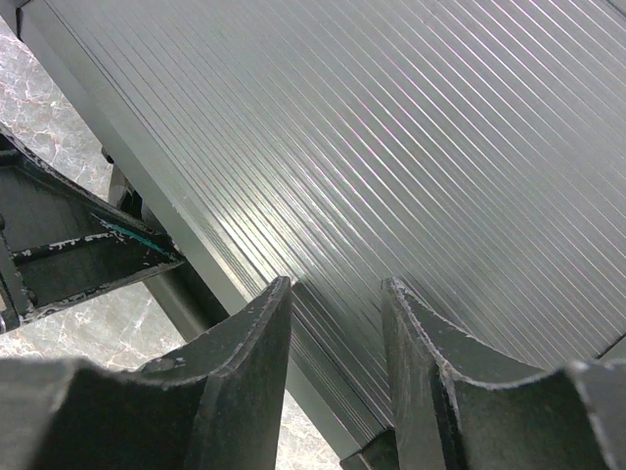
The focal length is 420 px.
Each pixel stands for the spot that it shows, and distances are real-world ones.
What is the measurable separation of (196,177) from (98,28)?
0.083m

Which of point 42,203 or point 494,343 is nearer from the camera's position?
point 494,343

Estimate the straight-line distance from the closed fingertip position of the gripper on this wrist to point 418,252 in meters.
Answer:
0.032

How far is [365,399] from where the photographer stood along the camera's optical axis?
5.81 inches

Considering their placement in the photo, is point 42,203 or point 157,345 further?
point 157,345

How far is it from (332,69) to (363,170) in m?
0.044

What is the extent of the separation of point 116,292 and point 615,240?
0.888 feet

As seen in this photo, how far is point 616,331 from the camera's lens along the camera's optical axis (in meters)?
0.135

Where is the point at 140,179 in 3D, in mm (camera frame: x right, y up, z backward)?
(-70, 23, -177)

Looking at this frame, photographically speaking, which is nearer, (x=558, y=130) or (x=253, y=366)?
(x=253, y=366)

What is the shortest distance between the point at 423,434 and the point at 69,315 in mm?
273

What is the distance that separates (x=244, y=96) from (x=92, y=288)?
100 millimetres

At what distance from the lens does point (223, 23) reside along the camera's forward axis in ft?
0.584

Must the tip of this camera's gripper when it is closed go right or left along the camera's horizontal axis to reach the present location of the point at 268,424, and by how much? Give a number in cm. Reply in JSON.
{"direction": "left", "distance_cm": 1.8}

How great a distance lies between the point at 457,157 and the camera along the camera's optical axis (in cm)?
15.3

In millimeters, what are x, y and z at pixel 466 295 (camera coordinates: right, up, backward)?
(54, -21, -145)

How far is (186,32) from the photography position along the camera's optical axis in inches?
7.11

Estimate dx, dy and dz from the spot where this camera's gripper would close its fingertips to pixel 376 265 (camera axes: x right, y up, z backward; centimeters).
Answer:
(1.5, 0.6, -0.3)

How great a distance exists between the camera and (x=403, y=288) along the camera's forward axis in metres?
0.126

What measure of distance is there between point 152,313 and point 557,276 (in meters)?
0.229

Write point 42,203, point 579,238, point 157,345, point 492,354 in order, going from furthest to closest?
point 157,345, point 42,203, point 579,238, point 492,354

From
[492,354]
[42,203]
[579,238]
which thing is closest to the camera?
[492,354]

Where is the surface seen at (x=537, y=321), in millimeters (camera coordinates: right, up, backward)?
(77, -30, -140)

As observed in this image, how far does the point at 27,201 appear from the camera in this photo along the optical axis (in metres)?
0.170

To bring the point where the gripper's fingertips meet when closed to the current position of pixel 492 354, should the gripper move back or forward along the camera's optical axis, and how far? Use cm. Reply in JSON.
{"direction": "back", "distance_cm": 7.2}

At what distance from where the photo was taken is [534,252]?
14.3 centimetres

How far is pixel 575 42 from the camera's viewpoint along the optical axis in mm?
151
